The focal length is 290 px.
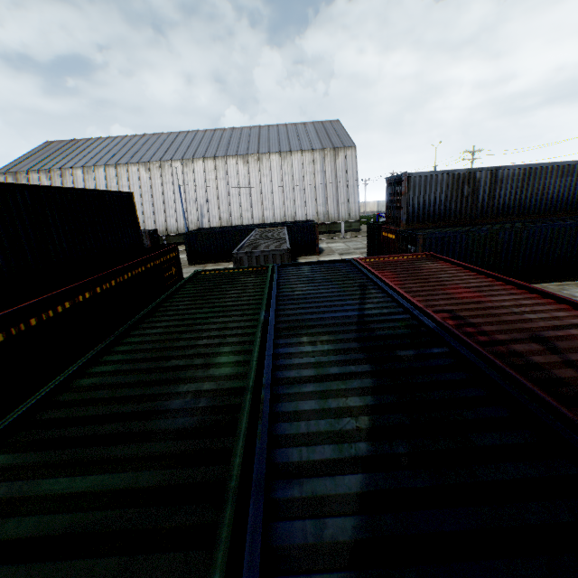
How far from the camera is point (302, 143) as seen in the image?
40.2m

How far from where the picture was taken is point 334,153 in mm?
38281

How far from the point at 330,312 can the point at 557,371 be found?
317 cm

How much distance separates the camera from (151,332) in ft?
16.7

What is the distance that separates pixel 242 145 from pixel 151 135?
693 inches

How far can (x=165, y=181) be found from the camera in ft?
126

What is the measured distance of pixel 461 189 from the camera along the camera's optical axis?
52.1 feet

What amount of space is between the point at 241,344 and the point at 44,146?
60.1 meters

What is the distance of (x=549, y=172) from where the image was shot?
15766 millimetres

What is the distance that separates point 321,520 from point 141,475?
57.6 inches

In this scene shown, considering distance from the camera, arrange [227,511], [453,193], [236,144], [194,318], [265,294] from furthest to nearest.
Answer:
[236,144]
[453,193]
[265,294]
[194,318]
[227,511]

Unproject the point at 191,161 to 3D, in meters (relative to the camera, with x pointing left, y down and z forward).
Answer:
(12.95, -16.89, 38.19)

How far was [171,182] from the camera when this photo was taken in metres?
38.3

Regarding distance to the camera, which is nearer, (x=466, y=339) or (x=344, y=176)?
(x=466, y=339)

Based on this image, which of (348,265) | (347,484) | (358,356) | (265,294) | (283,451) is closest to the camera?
(347,484)

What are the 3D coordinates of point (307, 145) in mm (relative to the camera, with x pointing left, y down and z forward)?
(-2518, -19472, 39312)

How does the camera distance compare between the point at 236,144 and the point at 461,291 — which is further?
the point at 236,144

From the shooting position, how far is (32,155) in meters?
42.4

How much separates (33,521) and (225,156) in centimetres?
4129

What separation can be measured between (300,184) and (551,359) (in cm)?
3807

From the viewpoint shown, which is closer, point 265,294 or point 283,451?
point 283,451

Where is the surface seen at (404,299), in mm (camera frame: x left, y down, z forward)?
(-2274, 205, 5707)

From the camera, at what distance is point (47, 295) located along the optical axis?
769 centimetres
